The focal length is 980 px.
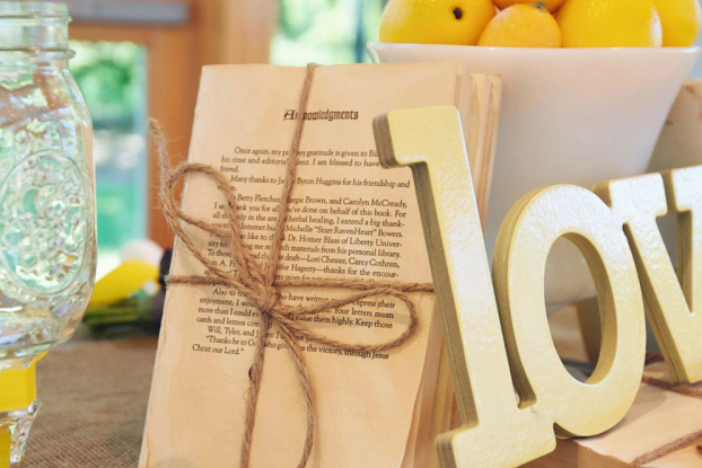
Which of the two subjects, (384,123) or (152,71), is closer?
(384,123)

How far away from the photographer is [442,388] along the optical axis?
629 millimetres

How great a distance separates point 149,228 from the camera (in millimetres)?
2279

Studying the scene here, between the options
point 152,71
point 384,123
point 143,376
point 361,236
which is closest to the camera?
point 384,123

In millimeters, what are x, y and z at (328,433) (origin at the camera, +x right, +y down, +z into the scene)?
(-14, 129, 627)

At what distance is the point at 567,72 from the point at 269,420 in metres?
0.33

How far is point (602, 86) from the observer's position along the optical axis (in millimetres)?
735

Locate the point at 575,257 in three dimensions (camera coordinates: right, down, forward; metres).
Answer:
(0.18, 0.02, 0.80)

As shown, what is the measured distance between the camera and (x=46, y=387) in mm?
922

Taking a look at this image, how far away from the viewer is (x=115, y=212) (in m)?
2.30

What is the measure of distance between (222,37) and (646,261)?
5.35ft

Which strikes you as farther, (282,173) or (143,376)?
(143,376)

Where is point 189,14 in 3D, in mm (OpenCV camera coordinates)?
(-359, -488, 2215)

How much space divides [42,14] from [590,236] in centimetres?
36

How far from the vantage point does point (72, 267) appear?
21.3 inches

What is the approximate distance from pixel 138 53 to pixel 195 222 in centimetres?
164

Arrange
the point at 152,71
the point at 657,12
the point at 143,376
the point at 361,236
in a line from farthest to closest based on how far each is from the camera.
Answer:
the point at 152,71 > the point at 143,376 > the point at 657,12 > the point at 361,236

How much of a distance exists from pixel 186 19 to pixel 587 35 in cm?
160

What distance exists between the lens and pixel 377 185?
0.66 meters

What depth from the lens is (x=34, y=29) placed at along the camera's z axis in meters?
0.52

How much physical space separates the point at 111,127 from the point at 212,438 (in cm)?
168

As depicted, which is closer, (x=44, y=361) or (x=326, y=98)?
(x=326, y=98)

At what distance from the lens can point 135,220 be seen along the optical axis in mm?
2327
